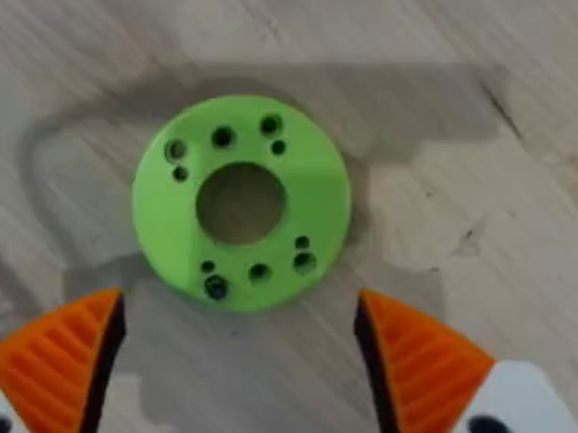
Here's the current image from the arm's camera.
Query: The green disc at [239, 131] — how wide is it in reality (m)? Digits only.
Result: 0.088
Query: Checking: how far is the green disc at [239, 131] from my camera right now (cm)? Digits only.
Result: 22.1
